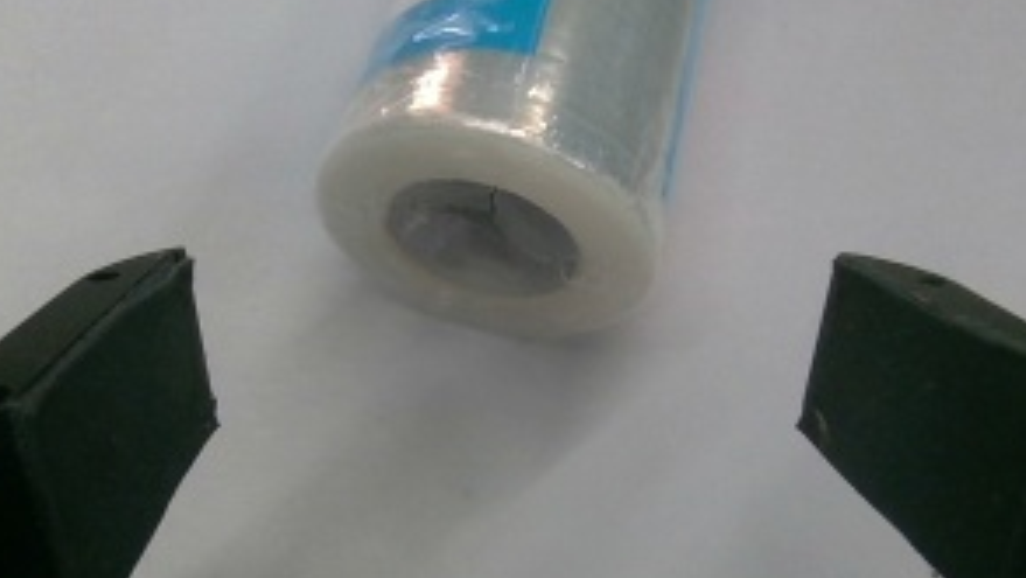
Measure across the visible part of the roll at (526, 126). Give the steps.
True size ≈ 5.1 cm
Edge pixels: (357, 98), (671, 150)
Apparent size = √((671 − 357)² + (150 − 98)²) = 318 px
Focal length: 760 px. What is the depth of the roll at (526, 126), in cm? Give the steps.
Distance = focal length × true size ÷ apparent size = 760 × 5.1 ÷ 318 = 12.2 cm
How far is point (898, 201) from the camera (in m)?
0.18
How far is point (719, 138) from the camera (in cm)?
18.5
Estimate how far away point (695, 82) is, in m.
0.19
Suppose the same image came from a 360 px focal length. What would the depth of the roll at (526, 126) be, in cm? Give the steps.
Distance = focal length × true size ÷ apparent size = 360 × 5.1 ÷ 318 = 5.8 cm
